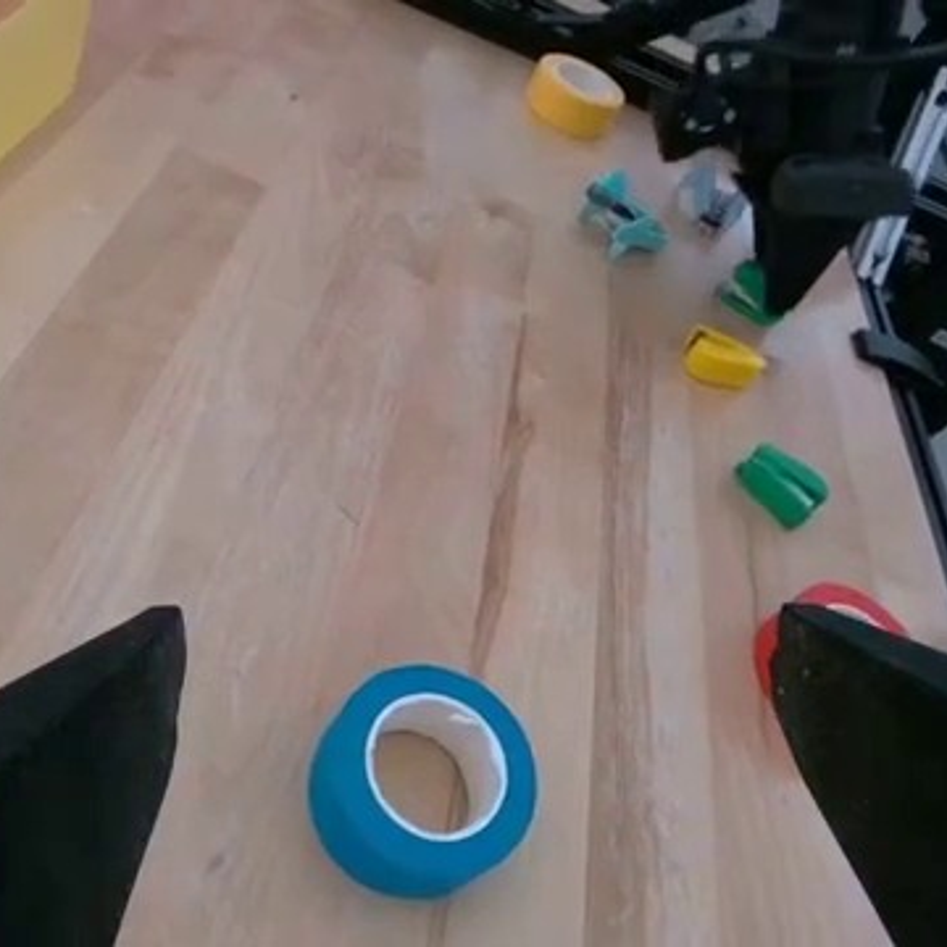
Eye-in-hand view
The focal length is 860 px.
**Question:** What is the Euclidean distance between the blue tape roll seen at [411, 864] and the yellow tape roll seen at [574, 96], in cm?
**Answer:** They're about 49 cm apart.

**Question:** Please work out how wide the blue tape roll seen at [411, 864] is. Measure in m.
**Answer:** I'd say 0.06 m.

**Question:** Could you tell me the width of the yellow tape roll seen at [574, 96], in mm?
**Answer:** Around 61 mm, I'd say.

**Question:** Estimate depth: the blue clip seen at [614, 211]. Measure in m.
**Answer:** About 0.49 m.

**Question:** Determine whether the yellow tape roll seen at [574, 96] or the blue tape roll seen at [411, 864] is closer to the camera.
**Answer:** I'd say the blue tape roll.

